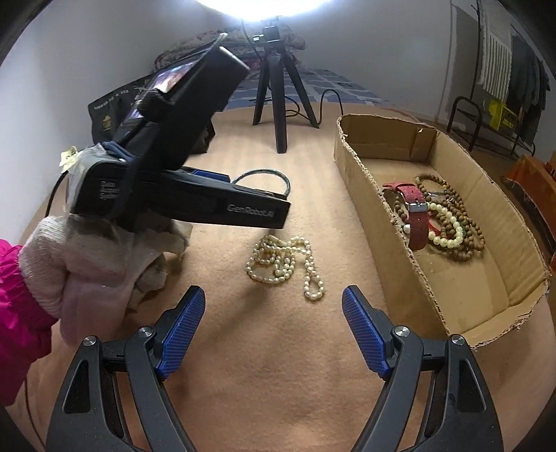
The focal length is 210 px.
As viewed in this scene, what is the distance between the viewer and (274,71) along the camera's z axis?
0.25 meters

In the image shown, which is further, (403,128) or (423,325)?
(403,128)

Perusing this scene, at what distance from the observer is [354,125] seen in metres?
0.23

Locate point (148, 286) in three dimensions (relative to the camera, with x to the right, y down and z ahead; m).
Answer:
(-0.093, 0.041, 0.136)

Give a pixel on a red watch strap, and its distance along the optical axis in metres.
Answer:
[415, 212], 0.124 metres

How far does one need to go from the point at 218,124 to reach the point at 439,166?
408 mm

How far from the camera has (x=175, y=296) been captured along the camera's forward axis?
0.507 ft

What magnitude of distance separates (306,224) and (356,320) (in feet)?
0.38

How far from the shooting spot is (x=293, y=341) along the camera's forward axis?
0.425ft

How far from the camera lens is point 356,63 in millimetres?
1116

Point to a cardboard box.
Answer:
(500,223)

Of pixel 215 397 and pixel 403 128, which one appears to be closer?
pixel 215 397

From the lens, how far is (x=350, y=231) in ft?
0.61

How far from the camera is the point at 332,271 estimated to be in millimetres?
163

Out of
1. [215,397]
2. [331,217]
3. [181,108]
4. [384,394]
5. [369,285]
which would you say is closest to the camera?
[384,394]

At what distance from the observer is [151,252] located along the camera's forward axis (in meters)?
0.12

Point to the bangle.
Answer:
[264, 177]

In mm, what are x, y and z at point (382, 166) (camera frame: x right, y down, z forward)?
(142, -84, 245)

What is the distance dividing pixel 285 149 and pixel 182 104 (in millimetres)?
233

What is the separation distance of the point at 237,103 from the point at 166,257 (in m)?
0.55

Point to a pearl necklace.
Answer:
[283, 264]
